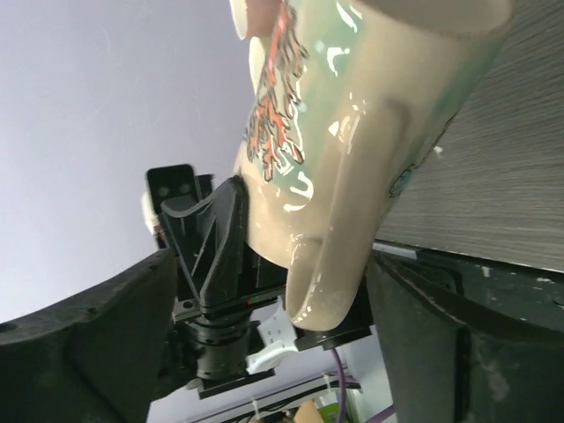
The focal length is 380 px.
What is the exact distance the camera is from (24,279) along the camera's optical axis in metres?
0.630

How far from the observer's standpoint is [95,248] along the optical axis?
2.151 feet

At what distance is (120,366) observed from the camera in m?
0.098

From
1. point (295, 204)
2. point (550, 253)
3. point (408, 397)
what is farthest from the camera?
point (550, 253)

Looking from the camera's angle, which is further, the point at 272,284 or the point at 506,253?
the point at 506,253

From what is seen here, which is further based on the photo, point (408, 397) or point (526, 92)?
point (526, 92)

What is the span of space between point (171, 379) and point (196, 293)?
0.359 ft

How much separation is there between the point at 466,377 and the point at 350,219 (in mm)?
67

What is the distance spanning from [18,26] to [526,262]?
0.782 m

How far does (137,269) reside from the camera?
0.123 m

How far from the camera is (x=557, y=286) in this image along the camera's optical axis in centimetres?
26.4

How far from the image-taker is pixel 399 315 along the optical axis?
0.379 ft

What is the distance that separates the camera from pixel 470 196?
328 mm

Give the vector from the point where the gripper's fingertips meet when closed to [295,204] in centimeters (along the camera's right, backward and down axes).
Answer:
(1.0, -0.8, -2.3)

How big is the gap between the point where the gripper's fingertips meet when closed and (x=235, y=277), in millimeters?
74

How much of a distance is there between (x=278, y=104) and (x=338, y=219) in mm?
48

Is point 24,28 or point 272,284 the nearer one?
point 272,284

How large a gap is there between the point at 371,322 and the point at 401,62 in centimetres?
34.6

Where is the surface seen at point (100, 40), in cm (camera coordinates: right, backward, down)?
(-31.4, -65.3, -29.4)

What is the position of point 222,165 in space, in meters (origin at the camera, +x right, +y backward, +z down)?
(-0.110, -0.710, -0.086)

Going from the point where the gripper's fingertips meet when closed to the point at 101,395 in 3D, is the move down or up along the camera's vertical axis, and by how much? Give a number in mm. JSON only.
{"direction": "down", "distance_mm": 23}

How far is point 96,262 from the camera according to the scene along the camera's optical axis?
657 millimetres

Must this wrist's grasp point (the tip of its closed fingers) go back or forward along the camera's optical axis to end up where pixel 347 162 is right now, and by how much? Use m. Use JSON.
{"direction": "back", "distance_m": 0.022}

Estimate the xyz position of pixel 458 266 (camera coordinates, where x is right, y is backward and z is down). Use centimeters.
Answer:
(16.8, -36.1, 5.2)

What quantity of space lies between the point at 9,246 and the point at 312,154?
2.216 ft

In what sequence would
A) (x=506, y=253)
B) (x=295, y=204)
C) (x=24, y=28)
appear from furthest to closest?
(x=24, y=28)
(x=506, y=253)
(x=295, y=204)

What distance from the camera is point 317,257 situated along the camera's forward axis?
155mm
